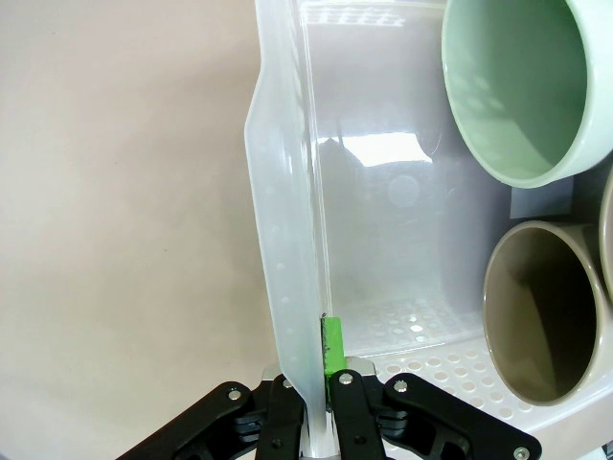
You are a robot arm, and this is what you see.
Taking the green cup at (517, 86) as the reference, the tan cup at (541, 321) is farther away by 2.6 cm.
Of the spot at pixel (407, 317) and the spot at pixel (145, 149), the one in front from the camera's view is the spot at pixel (145, 149).
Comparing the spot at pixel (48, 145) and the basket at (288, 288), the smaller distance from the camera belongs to the basket at (288, 288).
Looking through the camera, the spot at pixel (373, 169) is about 16.6 cm away.
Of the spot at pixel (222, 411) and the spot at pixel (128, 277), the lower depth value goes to the spot at pixel (222, 411).
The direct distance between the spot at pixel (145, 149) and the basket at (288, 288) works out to 11.0 cm.
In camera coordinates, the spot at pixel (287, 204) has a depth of 8.5 cm.
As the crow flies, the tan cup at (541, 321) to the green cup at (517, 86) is 12.5 cm.
